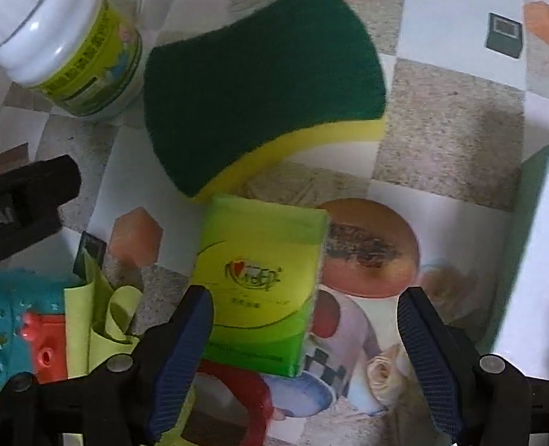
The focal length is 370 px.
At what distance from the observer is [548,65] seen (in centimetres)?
13.2

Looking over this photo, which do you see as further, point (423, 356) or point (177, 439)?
point (177, 439)

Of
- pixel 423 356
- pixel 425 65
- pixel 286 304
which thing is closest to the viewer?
pixel 423 356

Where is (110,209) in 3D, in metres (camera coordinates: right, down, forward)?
(-0.085, -0.006, 0.176)

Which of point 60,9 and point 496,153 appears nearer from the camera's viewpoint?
point 60,9

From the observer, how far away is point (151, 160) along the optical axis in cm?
17.3

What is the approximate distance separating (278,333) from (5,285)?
114mm

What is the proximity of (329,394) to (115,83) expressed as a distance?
0.569 feet

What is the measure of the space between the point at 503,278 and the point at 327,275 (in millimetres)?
72

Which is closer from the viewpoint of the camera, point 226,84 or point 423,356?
point 423,356

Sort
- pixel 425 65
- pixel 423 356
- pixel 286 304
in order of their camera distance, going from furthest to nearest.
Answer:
pixel 425 65 → pixel 286 304 → pixel 423 356

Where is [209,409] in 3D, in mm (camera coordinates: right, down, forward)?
(-31, 87, 152)

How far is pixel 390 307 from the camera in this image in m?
0.141

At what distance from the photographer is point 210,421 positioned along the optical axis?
0.497 ft

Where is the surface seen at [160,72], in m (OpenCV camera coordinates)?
(-0.051, -0.065, 0.145)

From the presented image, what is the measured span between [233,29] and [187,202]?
81 mm

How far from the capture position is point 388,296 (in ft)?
0.465

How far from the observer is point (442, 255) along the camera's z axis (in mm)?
138

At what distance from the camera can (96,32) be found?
0.129m

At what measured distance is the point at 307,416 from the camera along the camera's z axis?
0.143m

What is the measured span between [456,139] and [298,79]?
0.241ft

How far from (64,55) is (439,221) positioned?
173mm

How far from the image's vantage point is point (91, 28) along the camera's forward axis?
12.6 centimetres
